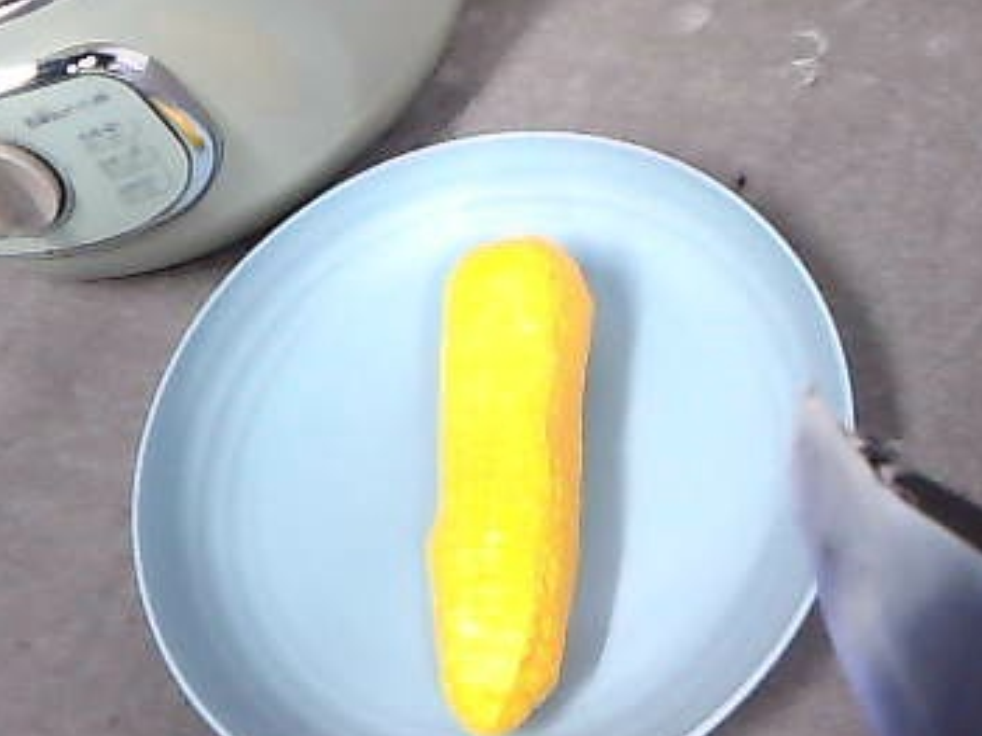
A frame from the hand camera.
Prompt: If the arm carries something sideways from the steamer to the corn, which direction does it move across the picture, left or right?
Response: right

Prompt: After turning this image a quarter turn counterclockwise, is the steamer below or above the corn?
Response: below

